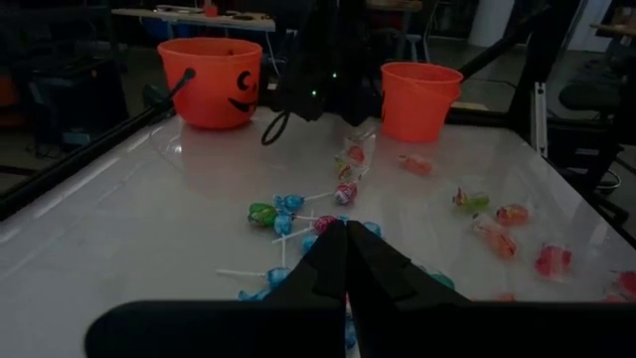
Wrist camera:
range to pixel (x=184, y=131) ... 577 millimetres
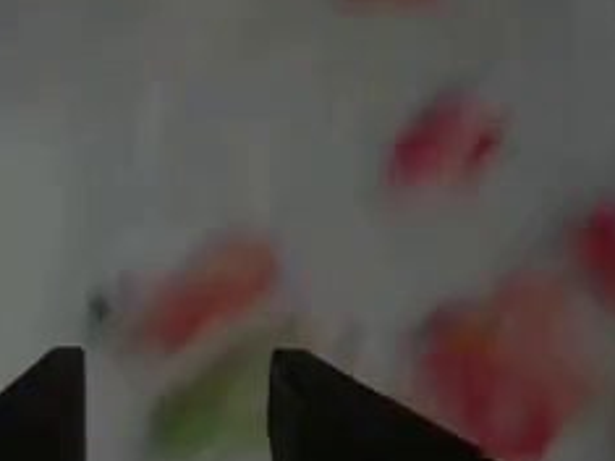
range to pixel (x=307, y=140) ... 297 millimetres
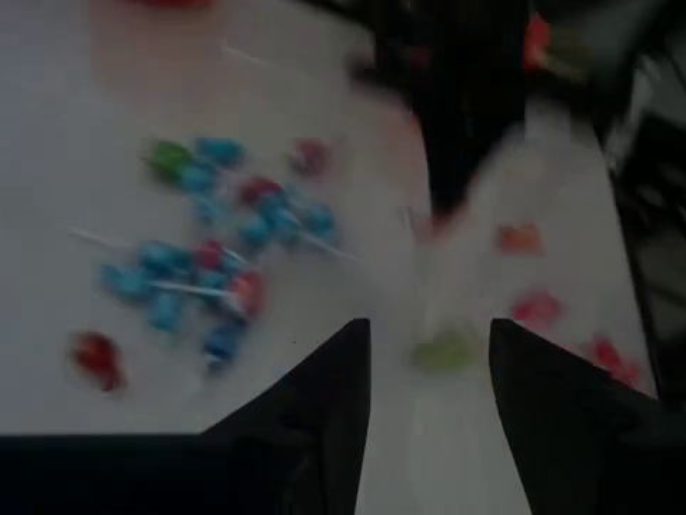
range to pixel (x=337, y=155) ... 448 millimetres
